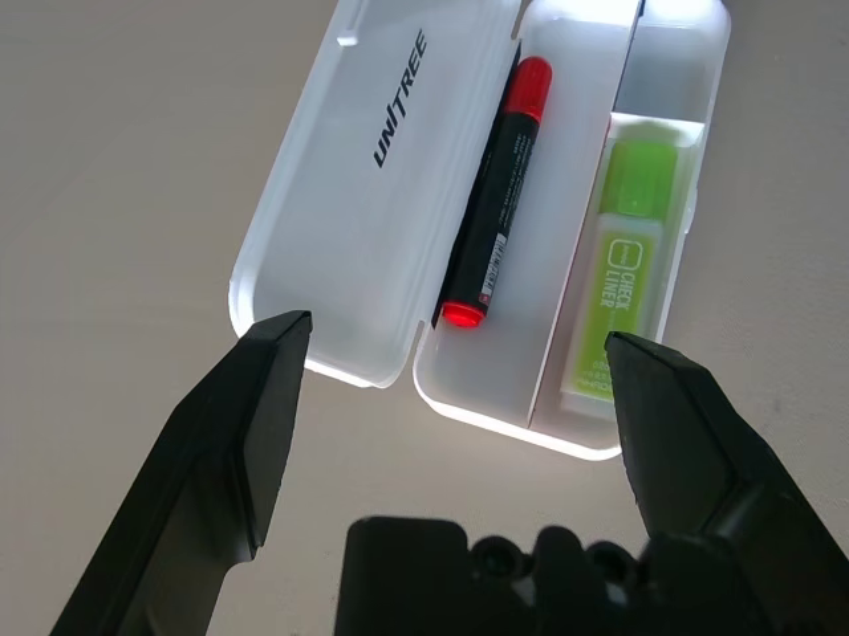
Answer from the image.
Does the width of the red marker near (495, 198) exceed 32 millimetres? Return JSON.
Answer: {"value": false}
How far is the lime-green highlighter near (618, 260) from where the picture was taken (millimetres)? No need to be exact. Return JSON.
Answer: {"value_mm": 202}
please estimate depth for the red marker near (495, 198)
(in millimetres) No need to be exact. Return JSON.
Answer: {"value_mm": 217}
